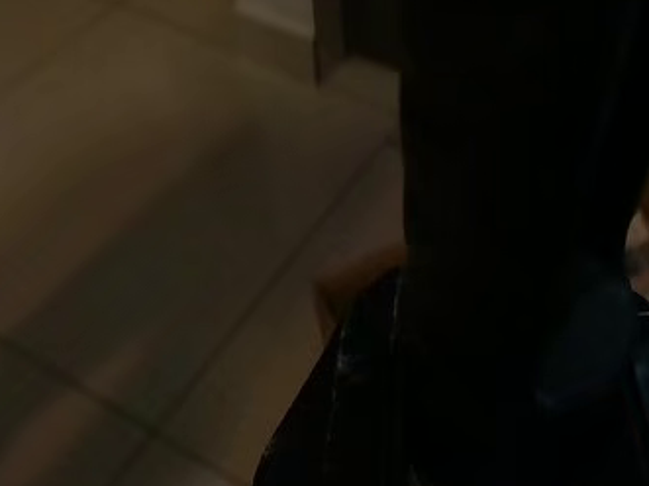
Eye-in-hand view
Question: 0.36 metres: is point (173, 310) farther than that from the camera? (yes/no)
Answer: yes

